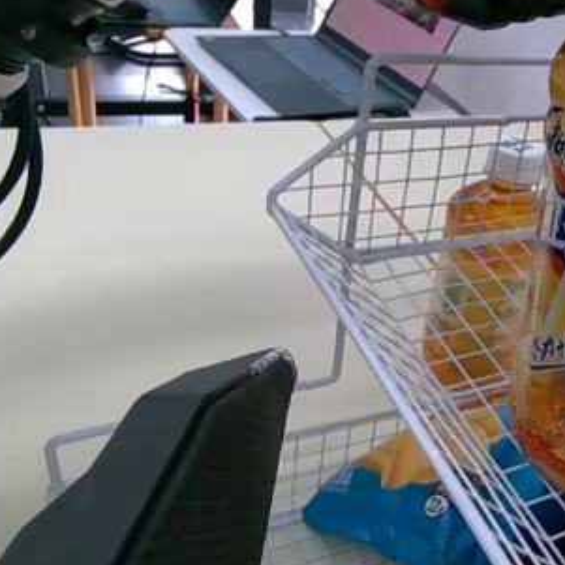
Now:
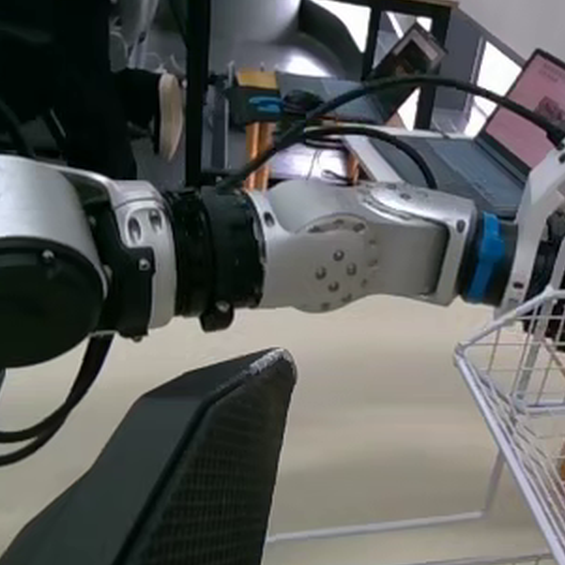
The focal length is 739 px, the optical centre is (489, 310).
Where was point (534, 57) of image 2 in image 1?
out of view
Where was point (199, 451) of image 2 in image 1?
on the gripper
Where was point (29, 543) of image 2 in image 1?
on the gripper
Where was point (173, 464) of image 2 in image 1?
on the gripper
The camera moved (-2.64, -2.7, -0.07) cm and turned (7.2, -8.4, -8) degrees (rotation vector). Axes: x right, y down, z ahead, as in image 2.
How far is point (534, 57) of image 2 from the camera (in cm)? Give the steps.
In image 1: out of view, so can't triangulate
Depth ≈ 140.2 cm
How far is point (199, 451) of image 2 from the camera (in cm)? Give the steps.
In image 1: it moves with the camera, so can't triangulate
Depth ≈ 7.0 cm
